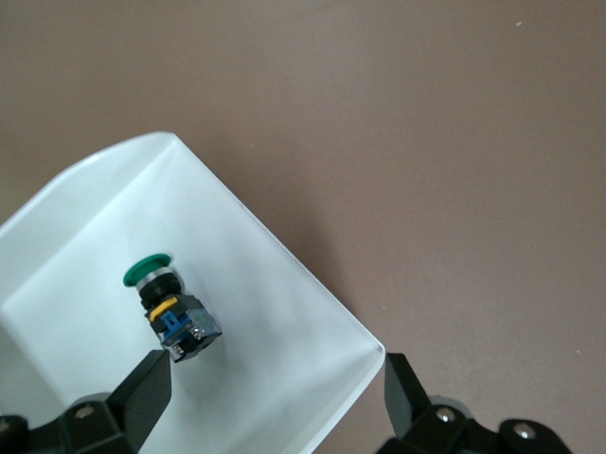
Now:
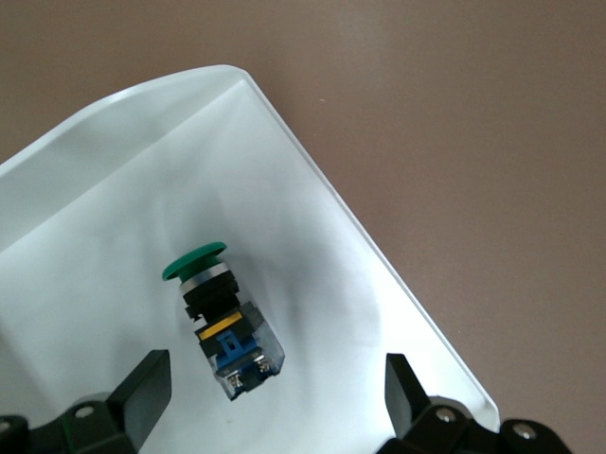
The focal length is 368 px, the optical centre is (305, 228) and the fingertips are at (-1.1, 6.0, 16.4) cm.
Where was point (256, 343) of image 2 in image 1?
[188, 317]
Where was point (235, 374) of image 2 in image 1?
[177, 343]
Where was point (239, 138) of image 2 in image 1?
[176, 182]
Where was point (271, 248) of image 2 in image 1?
[207, 256]
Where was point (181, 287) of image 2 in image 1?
[136, 287]
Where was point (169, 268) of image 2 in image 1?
[126, 275]
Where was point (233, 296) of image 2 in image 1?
[175, 289]
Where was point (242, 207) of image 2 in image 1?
[183, 229]
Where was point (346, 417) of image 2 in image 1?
[275, 375]
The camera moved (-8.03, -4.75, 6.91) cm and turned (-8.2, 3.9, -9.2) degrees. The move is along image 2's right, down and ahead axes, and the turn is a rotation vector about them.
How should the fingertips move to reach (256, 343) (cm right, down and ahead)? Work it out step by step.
Match in image 1: (188, 317)
Lens distortion: small
Without the rotation = (188, 317) rotated by (8.2, -3.9, 9.2) degrees = (154, 243)
Disparity in x = 154 - 256 = -102 px
Pixels from centre = 154 - 305 = -151 px
Depth = (focal length · move right - pixels from centre · move ahead) / disparity = (368 · (-8.03) - (-151) · 6.91) / (-102) = (-2955.04 - (-1043.41)) / (-102) = -1911.63 / (-102) = 18.7 cm
Right of the camera = (x - centre x) · depth / focal length = (256 - 305) · 18.7 / 368 = -2.5 cm
Down from the camera = (y - centre y) · depth / focal length = (343 - 228) · 18.7 / 368 = 5.8 cm
Offset = (right, down, depth) - fingertips = (-2.5, 5.8, 18.7) - (-1.1, 6.0, 16.4) = (-1.4, -0.2, 2.3) cm
Would the fingertips close on that exact spot? no
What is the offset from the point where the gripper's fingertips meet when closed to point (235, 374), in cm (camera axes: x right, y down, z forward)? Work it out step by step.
Match in image 1: (177, 343)
Lens distortion: small
Without the rotation = (177, 343) rotated by (8.2, -3.9, 9.2) degrees = (140, 266)
Disparity in y = 266 - 374 = -108 px
Pixels from centre = 266 - 228 = 38 px
Depth = (focal length · move down - pixels from centre · move ahead) / disparity = (368 · (-4.75) - 38 · 6.91) / (-108) = (-1748 - 262.58) / (-108) = -2010.58 / (-108) = 18.6 cm
Right of the camera = (x - centre x) · depth / focal length = (235 - 305) · 18.6 / 368 = -3.5 cm
Down from the camera = (y - centre y) · depth / focal length = (374 - 228) · 18.6 / 368 = 7.4 cm
Offset = (right, down, depth) - fingertips = (-3.5, 7.4, 18.6) - (-1.1, 6.0, 16.4) = (-2.4, 1.4, 2.2) cm
Would the fingertips close on that exact spot? no
